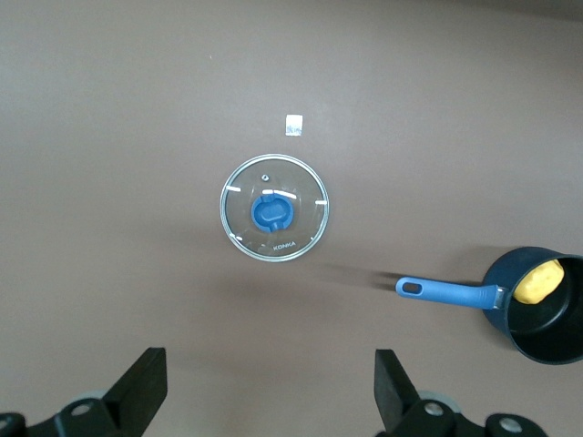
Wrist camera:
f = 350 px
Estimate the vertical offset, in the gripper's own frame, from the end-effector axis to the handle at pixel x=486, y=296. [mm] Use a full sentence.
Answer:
The up/down offset of the handle at pixel x=486, y=296 from the tool axis, in the tool frame, is 73 millimeters down.
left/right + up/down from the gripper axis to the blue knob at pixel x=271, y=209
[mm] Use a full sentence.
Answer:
Aligning the claw with the blue knob at pixel x=271, y=209 in the tool frame takes 23 millimeters left and 49 millimeters up.
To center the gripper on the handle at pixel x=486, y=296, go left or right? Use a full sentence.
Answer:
From the hand's current position, the handle at pixel x=486, y=296 is to the right.
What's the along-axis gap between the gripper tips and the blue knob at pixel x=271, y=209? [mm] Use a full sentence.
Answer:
The approach depth from the fingertips to the blue knob at pixel x=271, y=209 is about 363 millimeters.
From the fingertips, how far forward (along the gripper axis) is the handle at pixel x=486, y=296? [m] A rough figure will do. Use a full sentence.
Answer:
Only counting the approach direction, the handle at pixel x=486, y=296 is forward of the fingertip plane by 0.33 meters.
